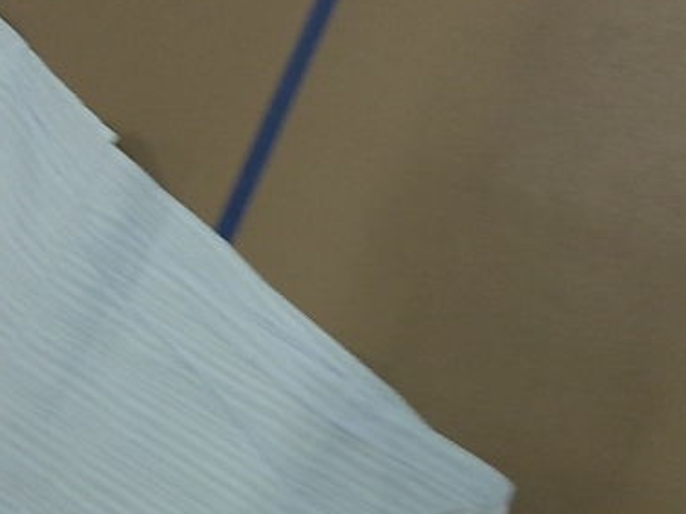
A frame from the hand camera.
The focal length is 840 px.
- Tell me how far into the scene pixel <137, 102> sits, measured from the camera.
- 37.8 centimetres
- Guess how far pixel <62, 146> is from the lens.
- 37.7 centimetres
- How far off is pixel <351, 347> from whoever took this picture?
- 33.7 centimetres
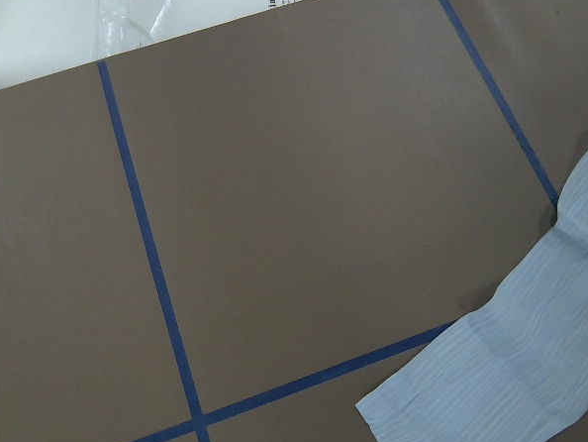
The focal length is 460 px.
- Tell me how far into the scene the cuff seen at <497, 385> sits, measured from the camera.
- 41.6 centimetres
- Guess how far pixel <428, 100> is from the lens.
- 50.3 centimetres
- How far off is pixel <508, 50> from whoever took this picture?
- 52.2 centimetres
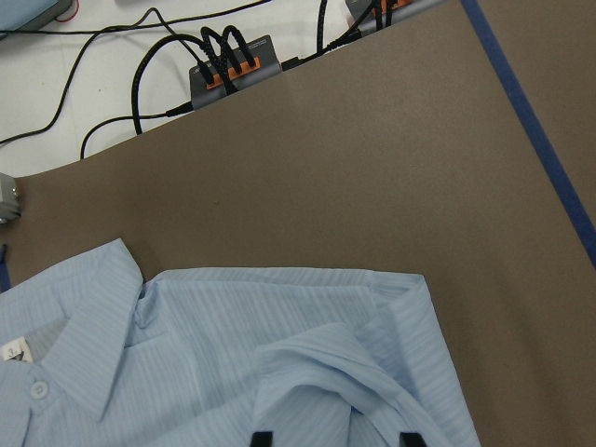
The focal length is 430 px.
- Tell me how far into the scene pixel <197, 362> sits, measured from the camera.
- 28.7 centimetres
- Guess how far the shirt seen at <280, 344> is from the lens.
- 27.2 centimetres
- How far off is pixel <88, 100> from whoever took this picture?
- 50.2 centimetres
